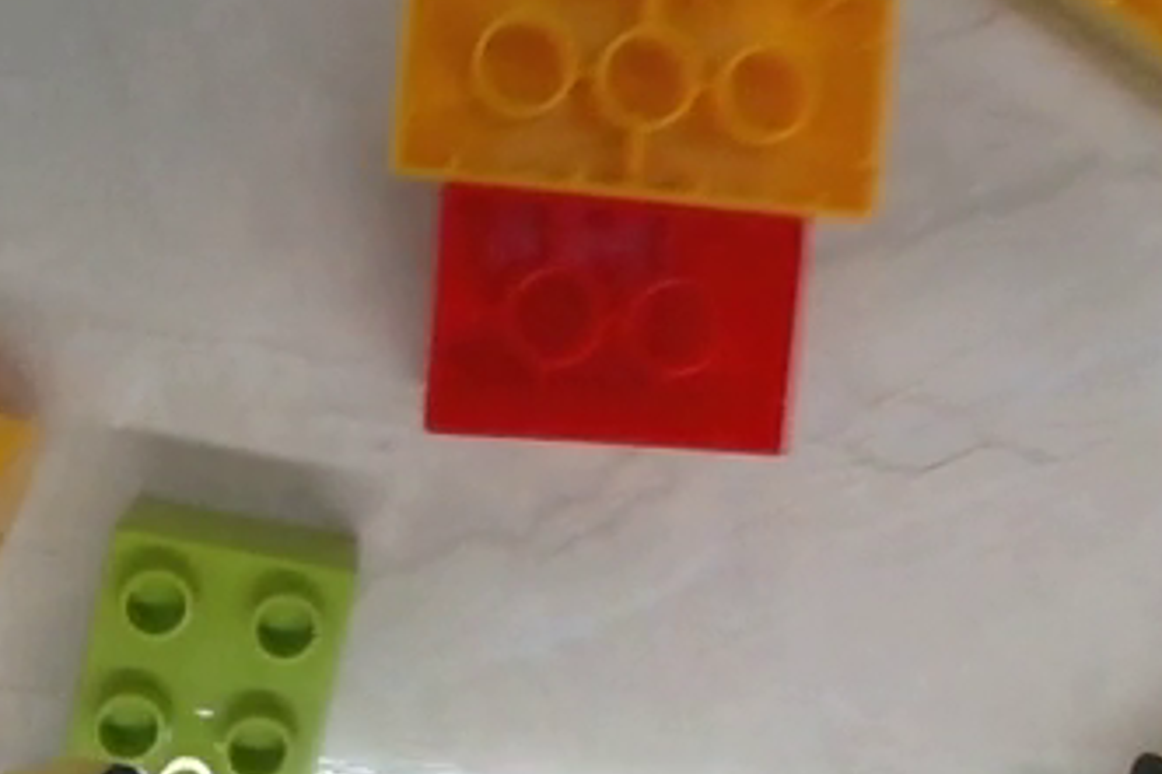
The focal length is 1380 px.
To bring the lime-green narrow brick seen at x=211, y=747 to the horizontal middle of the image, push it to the right.
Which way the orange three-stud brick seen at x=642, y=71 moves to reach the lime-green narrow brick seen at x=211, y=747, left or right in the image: left.
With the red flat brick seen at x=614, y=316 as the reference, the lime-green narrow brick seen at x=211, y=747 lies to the left in the picture.
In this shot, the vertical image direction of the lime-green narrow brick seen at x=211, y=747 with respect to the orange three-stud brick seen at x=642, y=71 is down.
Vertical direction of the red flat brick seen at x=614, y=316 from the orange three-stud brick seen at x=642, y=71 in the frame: down
